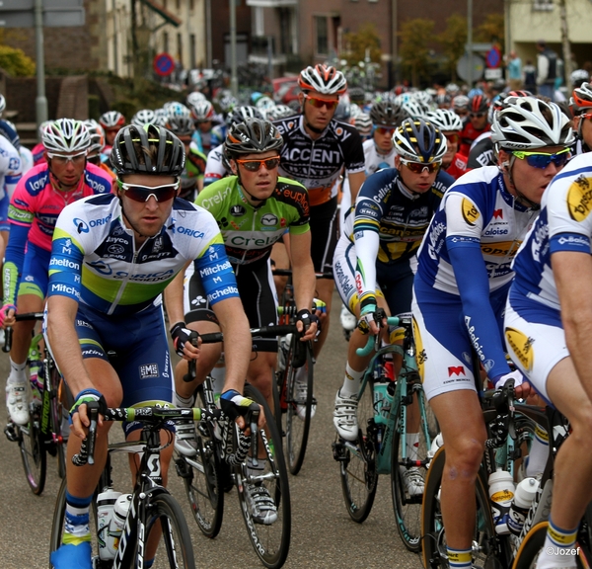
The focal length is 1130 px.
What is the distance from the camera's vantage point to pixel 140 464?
14.6 feet

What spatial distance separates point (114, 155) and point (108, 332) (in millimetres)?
902

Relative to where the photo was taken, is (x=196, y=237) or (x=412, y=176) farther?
(x=412, y=176)

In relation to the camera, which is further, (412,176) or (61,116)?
(61,116)

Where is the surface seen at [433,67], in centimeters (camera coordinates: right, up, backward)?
(789, 1242, -6506)

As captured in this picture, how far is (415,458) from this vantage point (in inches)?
230

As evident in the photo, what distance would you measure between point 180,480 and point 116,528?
2792 mm

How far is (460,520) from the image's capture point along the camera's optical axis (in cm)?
450

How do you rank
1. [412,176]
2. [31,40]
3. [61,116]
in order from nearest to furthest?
[412,176], [61,116], [31,40]

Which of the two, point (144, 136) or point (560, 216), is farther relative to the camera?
point (144, 136)

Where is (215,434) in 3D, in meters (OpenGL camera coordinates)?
(-0.44, -0.82, -6.20)

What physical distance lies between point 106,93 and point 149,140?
26.3 meters

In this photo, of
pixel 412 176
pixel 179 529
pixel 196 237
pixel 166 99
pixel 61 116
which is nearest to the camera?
pixel 179 529

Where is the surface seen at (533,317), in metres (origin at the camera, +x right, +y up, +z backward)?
(0.81, -0.11, -3.87)

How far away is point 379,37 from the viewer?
71.2m

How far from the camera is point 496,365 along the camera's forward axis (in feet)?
14.0

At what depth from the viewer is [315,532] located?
630cm

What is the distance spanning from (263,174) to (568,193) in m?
3.19

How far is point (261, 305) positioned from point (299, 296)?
0.37 metres

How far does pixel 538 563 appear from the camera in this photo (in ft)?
11.8

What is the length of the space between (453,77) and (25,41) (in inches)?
1031

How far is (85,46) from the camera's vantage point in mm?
48781

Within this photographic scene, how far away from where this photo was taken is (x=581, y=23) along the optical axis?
165ft
